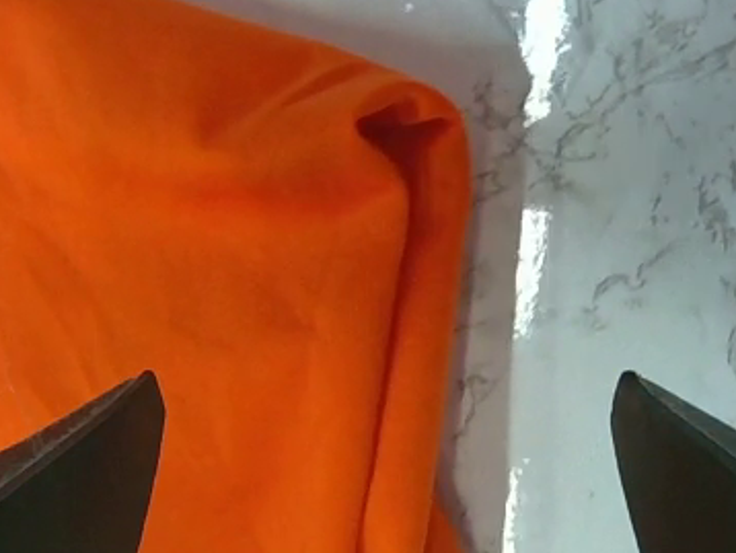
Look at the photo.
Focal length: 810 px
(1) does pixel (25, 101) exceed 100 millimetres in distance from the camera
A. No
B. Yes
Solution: B.
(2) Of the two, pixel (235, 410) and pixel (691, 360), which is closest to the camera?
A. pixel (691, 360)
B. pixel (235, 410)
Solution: A.
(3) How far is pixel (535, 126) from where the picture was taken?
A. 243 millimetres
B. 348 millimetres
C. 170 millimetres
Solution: C.
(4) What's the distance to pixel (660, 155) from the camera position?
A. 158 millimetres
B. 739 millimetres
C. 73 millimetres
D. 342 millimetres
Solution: A.
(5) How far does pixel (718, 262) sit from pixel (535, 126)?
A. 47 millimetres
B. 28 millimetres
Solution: A.
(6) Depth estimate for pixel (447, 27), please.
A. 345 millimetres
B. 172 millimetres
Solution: B.
